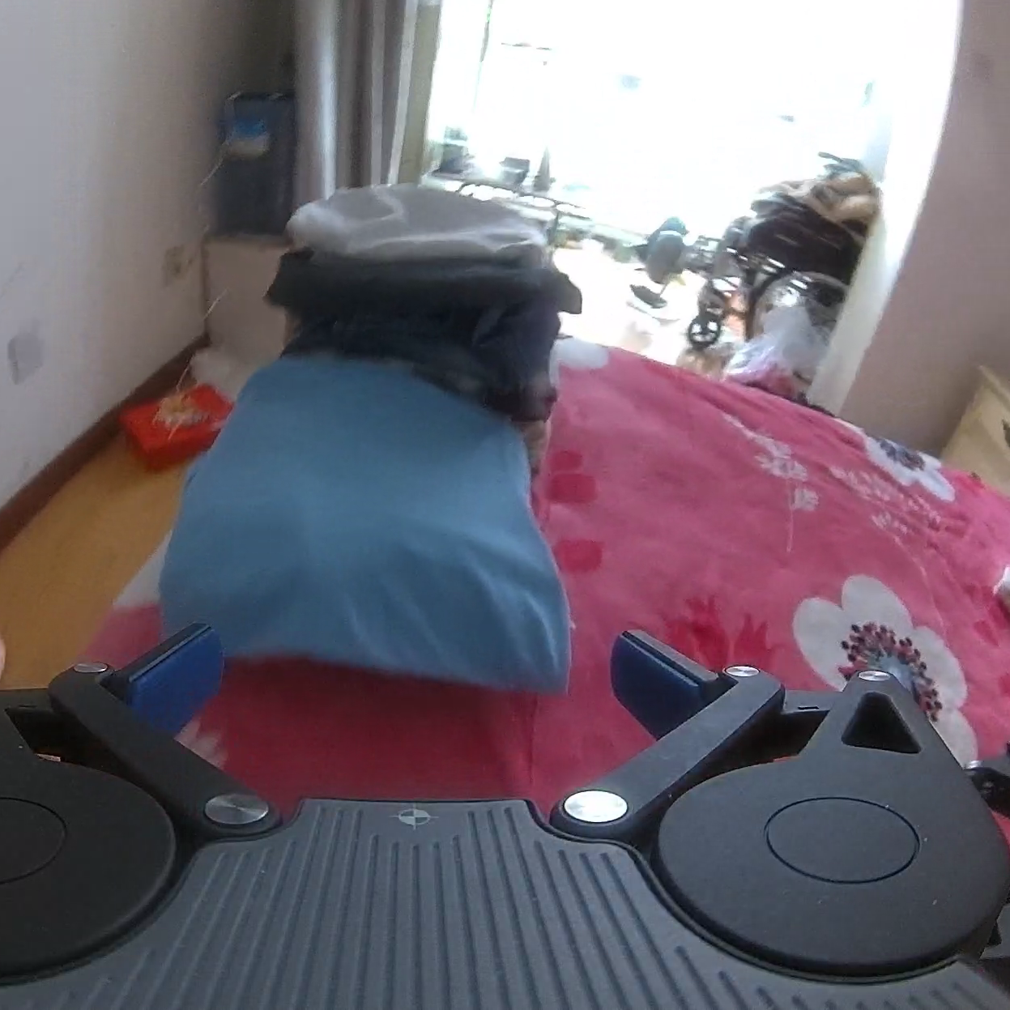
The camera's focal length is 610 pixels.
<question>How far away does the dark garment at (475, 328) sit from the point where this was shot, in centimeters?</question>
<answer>40.8cm.</answer>
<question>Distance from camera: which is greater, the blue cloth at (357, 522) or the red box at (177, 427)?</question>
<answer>The red box.</answer>
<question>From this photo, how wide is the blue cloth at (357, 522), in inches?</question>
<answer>7.4in.</answer>
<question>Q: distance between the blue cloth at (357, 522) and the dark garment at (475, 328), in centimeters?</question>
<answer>18.8cm.</answer>
